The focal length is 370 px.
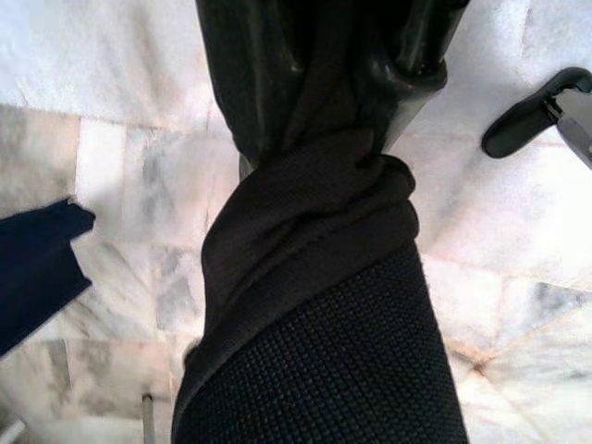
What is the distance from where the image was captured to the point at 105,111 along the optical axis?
0.785m

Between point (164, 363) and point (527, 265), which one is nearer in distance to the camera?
point (527, 265)

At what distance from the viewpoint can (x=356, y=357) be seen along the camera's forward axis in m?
0.061

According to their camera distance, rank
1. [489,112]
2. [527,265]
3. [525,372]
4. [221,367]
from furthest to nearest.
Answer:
[525,372] > [527,265] > [489,112] > [221,367]

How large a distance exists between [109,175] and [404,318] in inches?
35.39

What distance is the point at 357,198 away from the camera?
6.5cm

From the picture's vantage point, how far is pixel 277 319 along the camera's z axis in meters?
0.064

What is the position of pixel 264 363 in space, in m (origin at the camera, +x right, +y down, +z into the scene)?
(-0.005, 0.023, 0.063)

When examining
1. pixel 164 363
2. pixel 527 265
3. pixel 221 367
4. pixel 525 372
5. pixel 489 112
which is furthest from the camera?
pixel 164 363

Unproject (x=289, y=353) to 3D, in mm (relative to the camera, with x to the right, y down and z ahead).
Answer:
(-1, 21, 62)

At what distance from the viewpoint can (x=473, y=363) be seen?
876 millimetres

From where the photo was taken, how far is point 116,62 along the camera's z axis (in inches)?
29.43

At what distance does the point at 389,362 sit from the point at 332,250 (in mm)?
21

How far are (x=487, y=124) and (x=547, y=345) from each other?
532mm

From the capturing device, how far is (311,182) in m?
0.063

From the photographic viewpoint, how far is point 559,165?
0.647m

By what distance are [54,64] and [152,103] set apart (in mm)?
225

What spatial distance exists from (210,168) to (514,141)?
1.907 feet

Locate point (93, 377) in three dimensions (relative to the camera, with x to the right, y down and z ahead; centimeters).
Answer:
(-59.3, 44.1, 108.6)

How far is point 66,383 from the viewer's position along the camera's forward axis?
1115mm

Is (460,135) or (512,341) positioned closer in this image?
(460,135)

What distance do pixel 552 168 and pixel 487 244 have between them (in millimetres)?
180

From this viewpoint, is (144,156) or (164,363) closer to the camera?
(144,156)
